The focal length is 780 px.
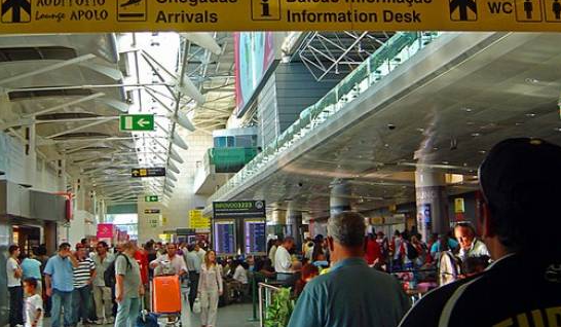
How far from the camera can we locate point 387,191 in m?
42.6

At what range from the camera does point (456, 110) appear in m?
17.8

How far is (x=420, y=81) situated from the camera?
14970mm

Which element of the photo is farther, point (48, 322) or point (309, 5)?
point (48, 322)

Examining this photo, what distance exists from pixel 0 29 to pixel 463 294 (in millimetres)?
6149

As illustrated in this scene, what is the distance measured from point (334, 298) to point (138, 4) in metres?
4.22

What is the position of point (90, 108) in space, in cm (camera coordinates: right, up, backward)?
(-733, 213, -3041)

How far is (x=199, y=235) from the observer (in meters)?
53.1

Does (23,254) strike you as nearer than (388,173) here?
Yes

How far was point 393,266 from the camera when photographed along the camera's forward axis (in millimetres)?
19330

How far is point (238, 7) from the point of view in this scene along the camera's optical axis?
6.76m

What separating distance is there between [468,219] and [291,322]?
36719 millimetres

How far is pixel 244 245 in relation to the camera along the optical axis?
20564mm

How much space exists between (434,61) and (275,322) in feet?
25.2

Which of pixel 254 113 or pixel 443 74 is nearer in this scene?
pixel 443 74

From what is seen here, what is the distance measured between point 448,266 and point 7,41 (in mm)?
13009

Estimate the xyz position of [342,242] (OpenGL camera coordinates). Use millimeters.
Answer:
(282, -357, -3554)

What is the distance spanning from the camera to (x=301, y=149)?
90.2ft

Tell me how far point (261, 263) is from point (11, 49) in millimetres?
9042

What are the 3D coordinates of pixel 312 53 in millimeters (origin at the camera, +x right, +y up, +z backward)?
(1974, 6672, -47797)

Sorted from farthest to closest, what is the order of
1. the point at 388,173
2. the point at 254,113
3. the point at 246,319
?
the point at 254,113 → the point at 388,173 → the point at 246,319

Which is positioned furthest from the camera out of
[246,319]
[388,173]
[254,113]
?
[254,113]

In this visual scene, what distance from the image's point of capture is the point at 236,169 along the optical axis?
60.9 meters
